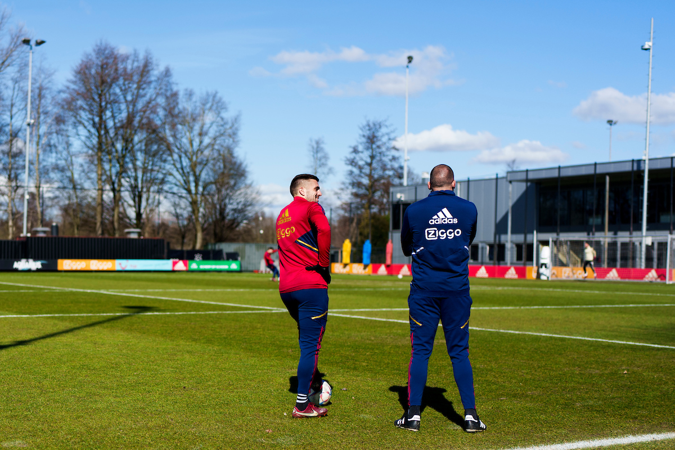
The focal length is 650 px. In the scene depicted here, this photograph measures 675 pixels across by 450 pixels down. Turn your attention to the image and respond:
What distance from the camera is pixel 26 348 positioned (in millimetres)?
7992

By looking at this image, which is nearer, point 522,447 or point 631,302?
point 522,447

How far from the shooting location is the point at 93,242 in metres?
44.3

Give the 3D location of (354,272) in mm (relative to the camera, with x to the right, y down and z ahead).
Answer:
(1167, 3234, 44188)

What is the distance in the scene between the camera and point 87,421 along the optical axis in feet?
15.2

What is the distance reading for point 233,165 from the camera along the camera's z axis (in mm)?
54094

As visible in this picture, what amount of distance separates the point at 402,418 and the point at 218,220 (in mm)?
55348

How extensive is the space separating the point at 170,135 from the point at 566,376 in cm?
4619

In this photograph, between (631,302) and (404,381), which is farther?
(631,302)

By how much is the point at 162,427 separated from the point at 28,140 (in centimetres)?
4555

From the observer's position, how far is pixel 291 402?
5.42 metres

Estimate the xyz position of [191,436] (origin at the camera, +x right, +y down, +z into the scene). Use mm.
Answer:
(-964, 1395, 4289)

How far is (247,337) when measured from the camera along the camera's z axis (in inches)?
374

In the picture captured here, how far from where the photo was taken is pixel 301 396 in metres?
4.91

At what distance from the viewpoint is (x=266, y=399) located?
5469 millimetres

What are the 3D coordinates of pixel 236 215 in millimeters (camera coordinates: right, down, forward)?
(-9198, -897, 59156)

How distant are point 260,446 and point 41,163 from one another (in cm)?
5226

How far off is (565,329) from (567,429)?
698 centimetres

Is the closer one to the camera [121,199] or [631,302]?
[631,302]

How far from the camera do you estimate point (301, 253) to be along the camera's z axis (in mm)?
5090

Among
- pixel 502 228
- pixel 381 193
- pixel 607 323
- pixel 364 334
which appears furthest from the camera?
pixel 381 193

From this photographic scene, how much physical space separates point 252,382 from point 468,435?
2411 millimetres

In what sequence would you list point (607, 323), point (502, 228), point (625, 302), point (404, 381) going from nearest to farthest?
point (404, 381)
point (607, 323)
point (625, 302)
point (502, 228)
